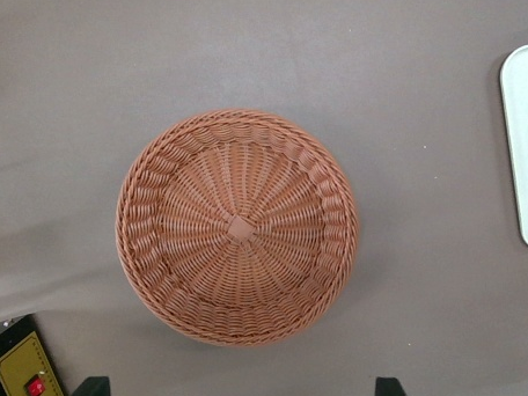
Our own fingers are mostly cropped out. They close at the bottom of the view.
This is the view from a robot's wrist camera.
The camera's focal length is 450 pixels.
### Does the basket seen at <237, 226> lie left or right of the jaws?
Left.

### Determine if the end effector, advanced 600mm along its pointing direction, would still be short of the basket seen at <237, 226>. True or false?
False.

